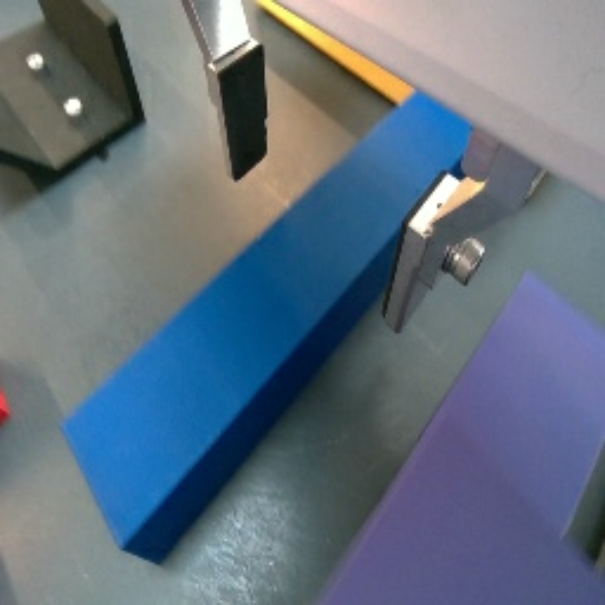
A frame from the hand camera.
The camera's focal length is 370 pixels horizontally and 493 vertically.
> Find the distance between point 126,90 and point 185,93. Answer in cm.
4.2 centimeters.
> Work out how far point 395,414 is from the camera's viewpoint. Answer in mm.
155 millimeters.
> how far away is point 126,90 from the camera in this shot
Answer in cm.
21.2 centimeters.
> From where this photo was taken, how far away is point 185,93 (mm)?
244 millimeters.
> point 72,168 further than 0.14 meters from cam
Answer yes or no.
Yes.
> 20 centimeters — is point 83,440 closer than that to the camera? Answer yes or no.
Yes.
